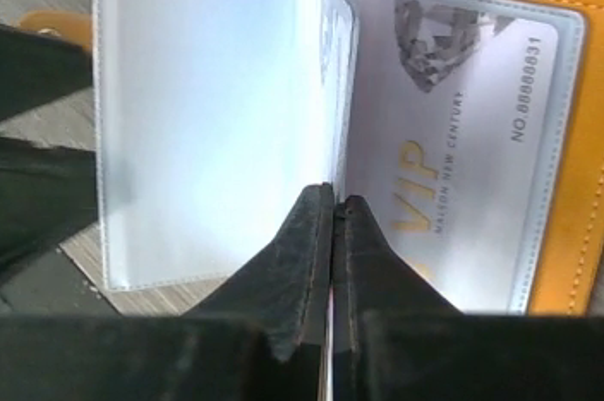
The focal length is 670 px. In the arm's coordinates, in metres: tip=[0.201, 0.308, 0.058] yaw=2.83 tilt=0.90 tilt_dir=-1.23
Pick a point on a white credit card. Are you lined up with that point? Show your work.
White credit card: at (452, 79)
Spot straight below the gripper: (414, 174)
Gap right in the image ≈ 0.009 m
Gap up in the image ≈ 0.026 m
Image right, in the arm's axes = (cos(yaw), sin(yaw)) = (cos(2.83), sin(2.83)) = (-0.952, 0.307)
Image up, in the arm's axes = (-sin(yaw), cos(yaw)) = (-0.307, -0.952)
Move = gap right × image right + gap up × image up = 0.009 × (-0.952, 0.307) + 0.026 × (-0.307, -0.952) = (-0.017, -0.022) m
New position = tip + move = (0.201, 0.308) + (-0.017, -0.022) = (0.184, 0.286) m
Distance to move = √((-0.017)² + (-0.022)²) = 0.028 m
Lined up (within 0.02 m)? 0.028 ≥ 0.02, so no
